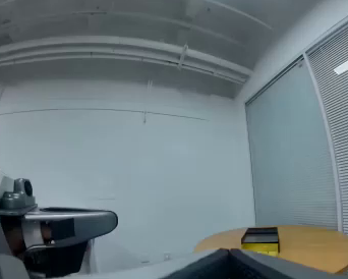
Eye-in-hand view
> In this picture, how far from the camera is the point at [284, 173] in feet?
4.2
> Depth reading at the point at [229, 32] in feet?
7.8
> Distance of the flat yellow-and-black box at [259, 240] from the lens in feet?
2.0
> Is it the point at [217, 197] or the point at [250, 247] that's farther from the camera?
point at [217, 197]
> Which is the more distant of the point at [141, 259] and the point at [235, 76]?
point at [235, 76]
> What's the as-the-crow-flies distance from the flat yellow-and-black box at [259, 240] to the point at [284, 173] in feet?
3.2
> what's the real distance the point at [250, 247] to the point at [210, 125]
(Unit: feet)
6.4
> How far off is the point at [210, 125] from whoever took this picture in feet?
7.8
